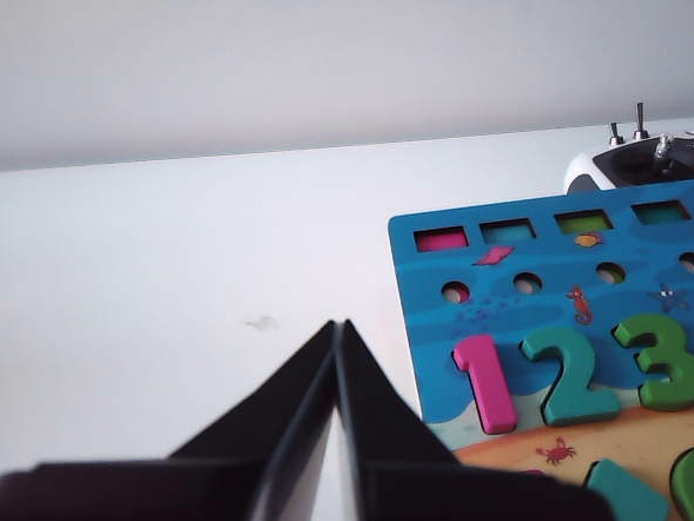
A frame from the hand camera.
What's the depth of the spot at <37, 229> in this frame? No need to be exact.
About 41 cm.
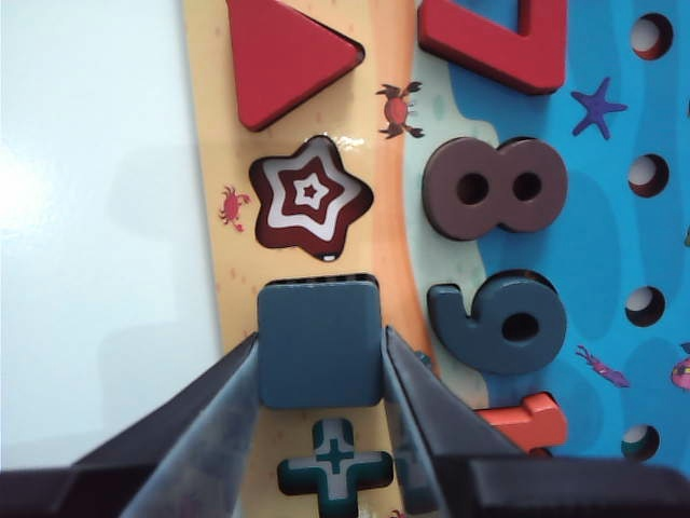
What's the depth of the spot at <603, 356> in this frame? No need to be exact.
About 15 cm.
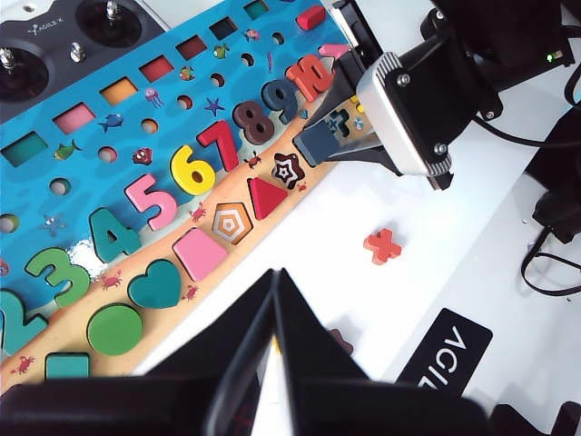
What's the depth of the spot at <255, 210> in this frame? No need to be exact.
About 35 cm.
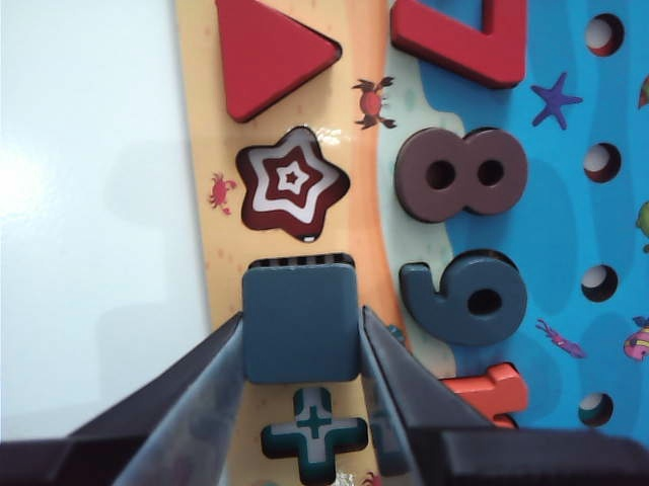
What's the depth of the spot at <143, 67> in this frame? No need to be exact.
About 13 cm.
